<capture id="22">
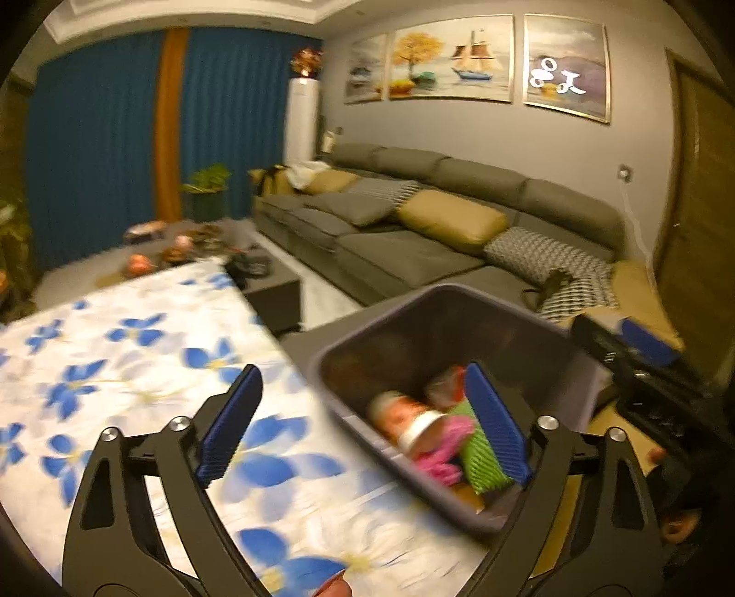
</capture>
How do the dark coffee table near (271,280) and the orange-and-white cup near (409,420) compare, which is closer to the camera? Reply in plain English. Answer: Between the orange-and-white cup near (409,420) and the dark coffee table near (271,280), the nearer to the camera turns out to be the orange-and-white cup.
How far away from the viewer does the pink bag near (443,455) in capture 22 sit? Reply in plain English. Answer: The estimated depth of the pink bag near (443,455) in capture 22 from the camera is 26.0 centimetres.
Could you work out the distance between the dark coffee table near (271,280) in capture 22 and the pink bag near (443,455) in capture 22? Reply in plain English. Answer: From the dark coffee table near (271,280) in capture 22 to the pink bag near (443,455) in capture 22 it is 82.4 centimetres.
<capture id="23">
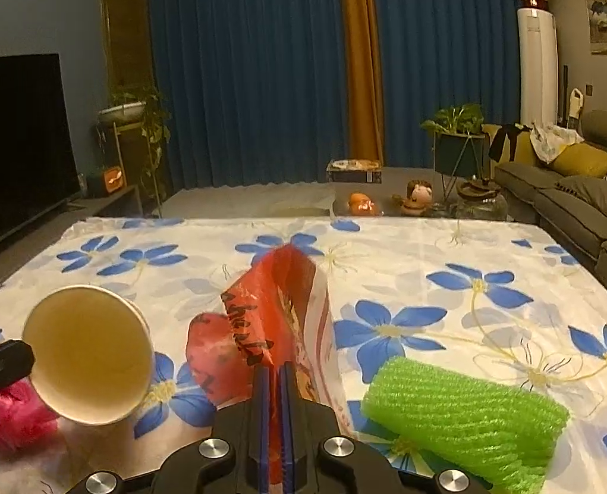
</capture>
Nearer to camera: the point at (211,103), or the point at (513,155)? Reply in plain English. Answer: Of the point at (211,103) and the point at (513,155), the one in front from the camera's view is the point at (513,155).
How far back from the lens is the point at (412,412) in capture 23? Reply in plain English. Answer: The point at (412,412) in capture 23 has a depth from the camera of 17.1 centimetres.
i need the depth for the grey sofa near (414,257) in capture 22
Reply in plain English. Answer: The depth of the grey sofa near (414,257) in capture 22 is 128.0 centimetres.
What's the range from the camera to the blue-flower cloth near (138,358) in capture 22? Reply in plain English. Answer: The camera sees the blue-flower cloth near (138,358) in capture 22 at a depth of 24.8 centimetres.
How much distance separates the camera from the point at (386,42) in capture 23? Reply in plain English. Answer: The camera sees the point at (386,42) in capture 23 at a depth of 264.8 centimetres.
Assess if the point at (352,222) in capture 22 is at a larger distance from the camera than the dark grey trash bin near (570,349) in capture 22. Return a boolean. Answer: true
